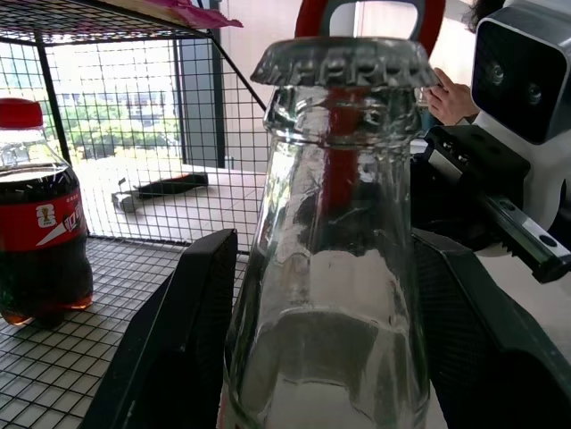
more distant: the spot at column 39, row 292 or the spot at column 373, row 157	spot at column 39, row 292
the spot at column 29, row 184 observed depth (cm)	21.9
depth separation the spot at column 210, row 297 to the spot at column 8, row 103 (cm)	13.7
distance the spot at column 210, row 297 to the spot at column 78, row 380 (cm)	19.7
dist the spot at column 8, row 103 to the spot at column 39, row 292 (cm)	12.8
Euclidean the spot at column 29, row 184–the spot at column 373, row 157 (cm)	23.2
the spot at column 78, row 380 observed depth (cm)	21.1
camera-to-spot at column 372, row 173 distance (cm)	7.4
